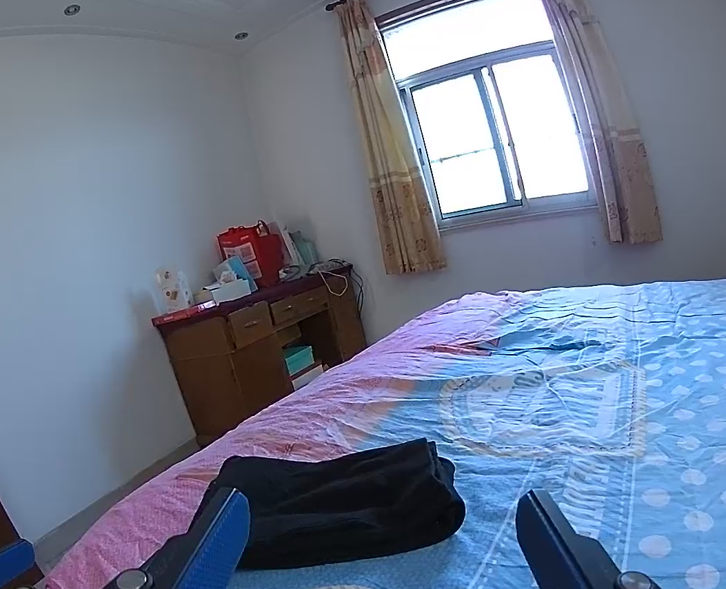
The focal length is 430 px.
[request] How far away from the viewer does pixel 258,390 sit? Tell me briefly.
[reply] Pixel 258,390 is at a depth of 1.98 meters.
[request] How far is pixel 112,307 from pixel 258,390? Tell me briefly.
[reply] The distance separating pixel 112,307 and pixel 258,390 is roughly 0.91 meters.
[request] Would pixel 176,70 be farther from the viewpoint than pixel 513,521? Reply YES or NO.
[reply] YES
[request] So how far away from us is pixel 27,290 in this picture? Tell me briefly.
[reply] In this image, the depth of pixel 27,290 is roughly 1.55 meters.
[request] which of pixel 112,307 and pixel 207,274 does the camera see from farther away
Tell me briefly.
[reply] Given pixel 112,307 and pixel 207,274, the farther one from the lens is pixel 207,274.
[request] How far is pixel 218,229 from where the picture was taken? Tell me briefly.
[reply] From the lens, pixel 218,229 is about 2.61 meters away.
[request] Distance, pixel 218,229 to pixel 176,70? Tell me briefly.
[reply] Going straight from pixel 218,229 to pixel 176,70 covers 1.23 meters.
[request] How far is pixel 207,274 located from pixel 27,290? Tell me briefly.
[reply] The Euclidean distance from pixel 207,274 to pixel 27,290 measures 1.13 meters.
